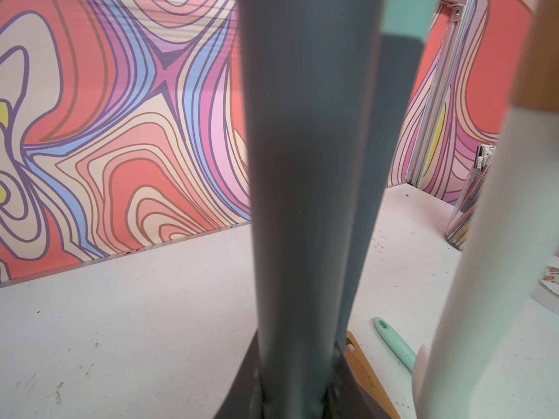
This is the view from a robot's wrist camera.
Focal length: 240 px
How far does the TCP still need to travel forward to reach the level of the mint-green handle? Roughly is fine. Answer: 140 millimeters
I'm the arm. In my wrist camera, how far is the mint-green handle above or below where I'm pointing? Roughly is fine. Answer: Down by 203 millimeters
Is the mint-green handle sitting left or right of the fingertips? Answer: Right
